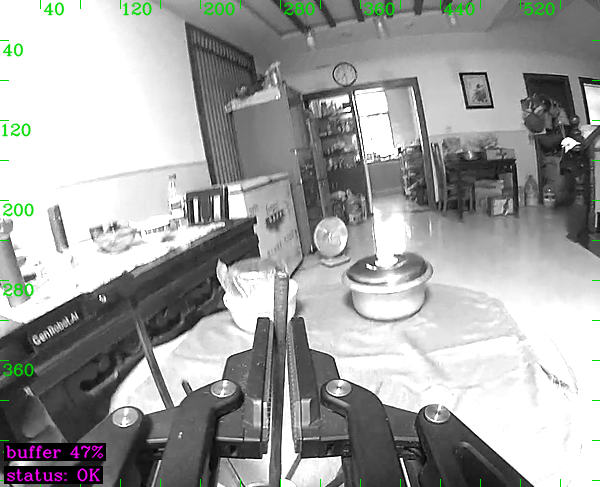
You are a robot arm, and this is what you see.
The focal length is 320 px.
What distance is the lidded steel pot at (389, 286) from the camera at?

0.66 meters

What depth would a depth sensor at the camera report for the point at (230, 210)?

1.98 meters

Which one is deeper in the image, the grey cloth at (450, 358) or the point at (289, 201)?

The point at (289, 201)

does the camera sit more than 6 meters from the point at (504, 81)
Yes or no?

No

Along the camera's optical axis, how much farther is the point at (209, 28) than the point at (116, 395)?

2.30 meters

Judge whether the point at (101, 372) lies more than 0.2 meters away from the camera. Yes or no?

Yes

